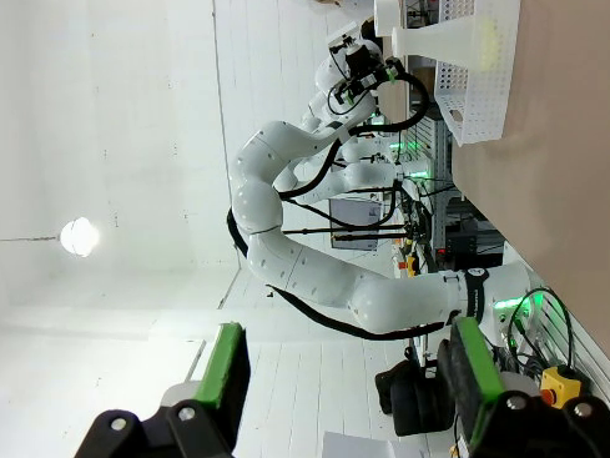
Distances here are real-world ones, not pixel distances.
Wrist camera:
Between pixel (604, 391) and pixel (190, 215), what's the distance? approximately 15.6 feet
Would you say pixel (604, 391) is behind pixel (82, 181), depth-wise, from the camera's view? nope
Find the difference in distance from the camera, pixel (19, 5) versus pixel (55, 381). approximately 2.4 feet
